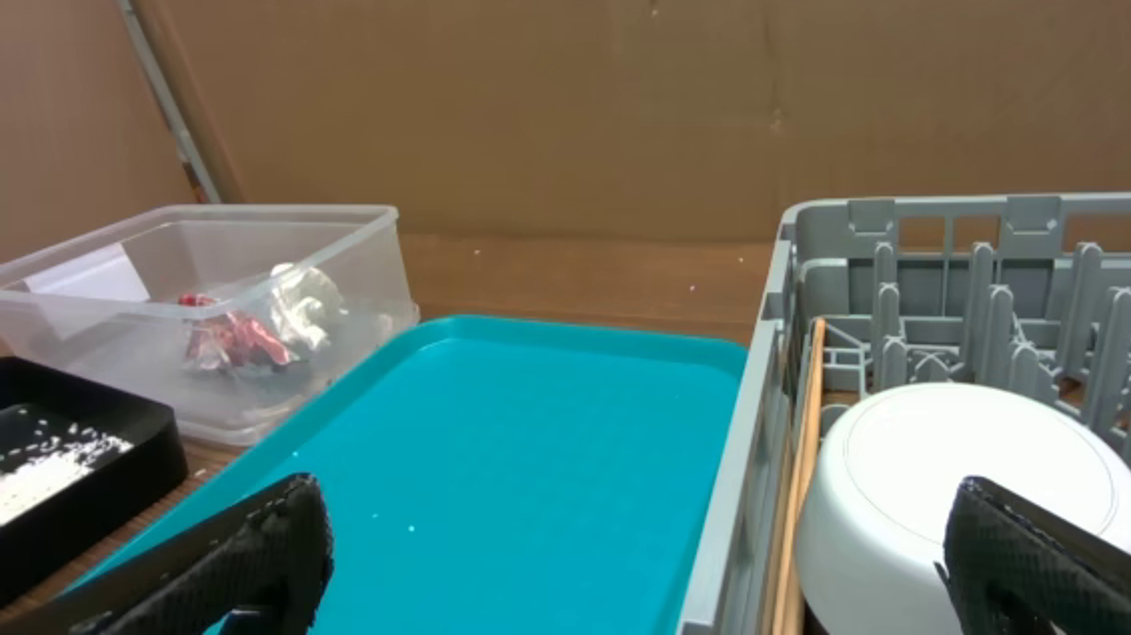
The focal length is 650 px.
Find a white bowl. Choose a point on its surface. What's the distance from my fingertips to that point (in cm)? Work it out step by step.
Where the fingertips would meet: pixel (633, 510), depth ~ 9.5 cm
White bowl: pixel (927, 435), depth ~ 22.5 cm
Forward = object depth - fingertip depth = 22.5 - 9.5 = 13.0 cm
Right of the fingertips ~ 10.2 cm
Down from the fingertips ~ 2.2 cm
Total distance = sqrt(forward**2 + right**2 + down**2) = sqrt(13.0**2 + 10.2**2 + 2.2**2) = 16.7 cm
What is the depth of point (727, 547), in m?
0.193
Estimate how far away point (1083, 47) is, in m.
0.471
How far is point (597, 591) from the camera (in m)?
0.299
